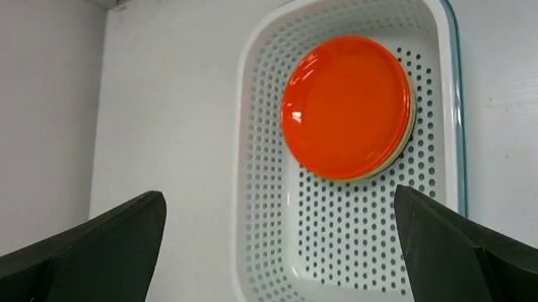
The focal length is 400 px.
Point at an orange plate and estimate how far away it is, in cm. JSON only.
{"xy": [346, 97], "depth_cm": 43.5}
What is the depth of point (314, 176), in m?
0.488
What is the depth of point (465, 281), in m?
0.089
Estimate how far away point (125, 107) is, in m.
0.745
